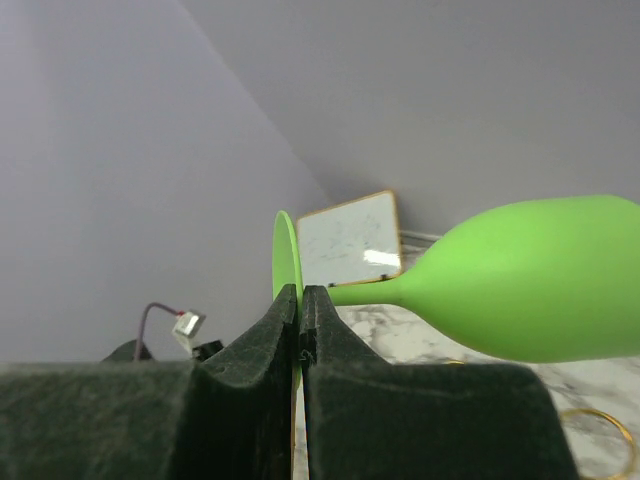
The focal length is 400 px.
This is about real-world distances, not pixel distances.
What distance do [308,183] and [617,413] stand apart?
83.1 centimetres

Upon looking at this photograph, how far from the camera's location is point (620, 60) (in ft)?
1.438

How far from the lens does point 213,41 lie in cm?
89.4

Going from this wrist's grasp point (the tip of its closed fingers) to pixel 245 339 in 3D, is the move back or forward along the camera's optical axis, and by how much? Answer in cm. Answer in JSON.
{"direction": "back", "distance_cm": 5.8}

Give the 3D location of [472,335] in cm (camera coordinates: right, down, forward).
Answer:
(6.5, 4.0, 16.9)

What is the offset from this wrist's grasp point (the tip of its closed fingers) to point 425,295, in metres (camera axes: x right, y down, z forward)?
(0.052, 0.005, 0.022)

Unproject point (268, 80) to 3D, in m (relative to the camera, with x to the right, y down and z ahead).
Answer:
(-0.121, -0.365, 0.887)

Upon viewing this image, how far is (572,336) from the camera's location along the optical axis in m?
0.157

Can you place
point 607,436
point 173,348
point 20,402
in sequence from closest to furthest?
point 20,402
point 607,436
point 173,348

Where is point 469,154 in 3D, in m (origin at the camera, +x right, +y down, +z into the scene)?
(0.261, -0.154, 0.694)

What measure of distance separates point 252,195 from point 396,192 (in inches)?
14.34

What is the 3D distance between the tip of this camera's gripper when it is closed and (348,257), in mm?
833

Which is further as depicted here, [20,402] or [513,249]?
[513,249]

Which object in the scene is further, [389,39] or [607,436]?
[389,39]

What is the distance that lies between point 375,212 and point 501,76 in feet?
1.509

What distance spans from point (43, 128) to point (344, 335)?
2.843ft

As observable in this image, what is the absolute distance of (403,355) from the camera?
2.514 ft

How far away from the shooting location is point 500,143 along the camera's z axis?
63.2 centimetres

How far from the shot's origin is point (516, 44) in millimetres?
497

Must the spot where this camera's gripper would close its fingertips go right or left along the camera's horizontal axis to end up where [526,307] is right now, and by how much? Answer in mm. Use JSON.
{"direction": "right", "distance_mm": 89}

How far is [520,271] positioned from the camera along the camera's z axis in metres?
0.159

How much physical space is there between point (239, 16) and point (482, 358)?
2.596 feet

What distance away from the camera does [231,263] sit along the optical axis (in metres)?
1.003

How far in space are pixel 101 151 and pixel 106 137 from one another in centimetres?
3.1

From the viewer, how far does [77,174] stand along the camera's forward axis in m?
0.777

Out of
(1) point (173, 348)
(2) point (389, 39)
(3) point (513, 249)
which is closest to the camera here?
(3) point (513, 249)

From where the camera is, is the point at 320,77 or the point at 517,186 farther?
the point at 320,77
